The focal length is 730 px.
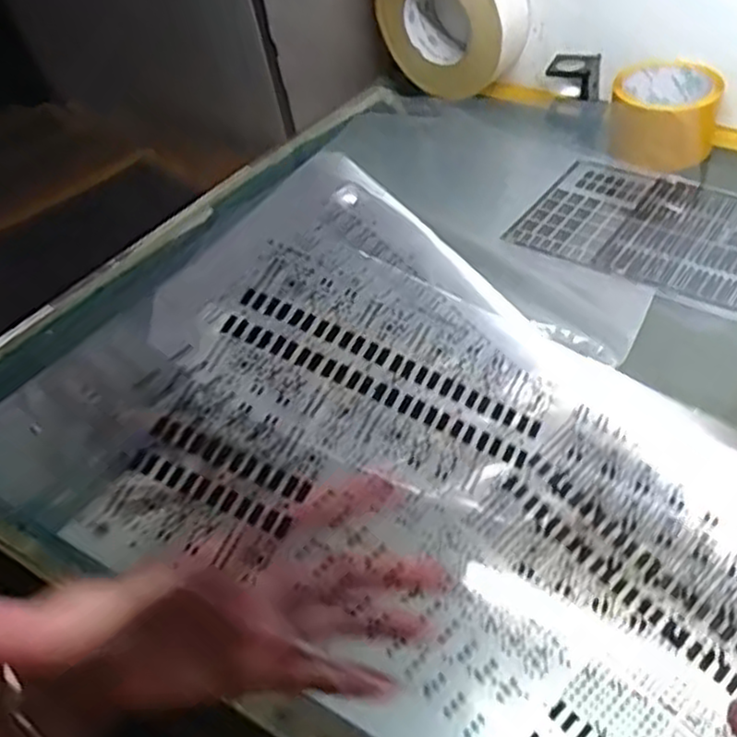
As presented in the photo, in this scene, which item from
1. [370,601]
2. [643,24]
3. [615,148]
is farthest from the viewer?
[643,24]

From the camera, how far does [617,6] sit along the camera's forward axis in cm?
81.2

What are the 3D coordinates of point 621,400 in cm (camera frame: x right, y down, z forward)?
(10.8, 1.4, 29.9)

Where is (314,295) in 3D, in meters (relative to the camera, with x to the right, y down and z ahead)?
(-0.021, -0.030, 0.320)

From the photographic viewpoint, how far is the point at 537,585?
0.860 feet

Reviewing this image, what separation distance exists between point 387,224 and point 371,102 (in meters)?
0.540

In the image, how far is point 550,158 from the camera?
2.395 ft

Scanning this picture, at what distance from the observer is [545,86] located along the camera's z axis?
78.6 cm

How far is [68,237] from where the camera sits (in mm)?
1293

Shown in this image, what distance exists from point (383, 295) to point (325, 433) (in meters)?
0.068

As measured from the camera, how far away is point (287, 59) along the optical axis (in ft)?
3.601

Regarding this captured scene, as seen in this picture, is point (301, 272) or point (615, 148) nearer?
point (301, 272)

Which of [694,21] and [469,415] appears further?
[694,21]

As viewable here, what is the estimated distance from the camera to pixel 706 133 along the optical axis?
614 mm

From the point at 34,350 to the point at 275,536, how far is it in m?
0.400

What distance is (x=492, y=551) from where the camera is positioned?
269 millimetres

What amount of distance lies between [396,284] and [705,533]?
165 mm

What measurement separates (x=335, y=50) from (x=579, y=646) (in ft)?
3.386

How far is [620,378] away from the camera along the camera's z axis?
0.306 metres

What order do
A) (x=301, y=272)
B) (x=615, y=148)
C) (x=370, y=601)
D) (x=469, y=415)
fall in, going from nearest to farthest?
(x=370, y=601) → (x=469, y=415) → (x=301, y=272) → (x=615, y=148)

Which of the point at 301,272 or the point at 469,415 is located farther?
the point at 301,272

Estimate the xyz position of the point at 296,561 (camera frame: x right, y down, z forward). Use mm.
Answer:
(-25, 72, 271)

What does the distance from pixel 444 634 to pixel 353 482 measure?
0.067 meters
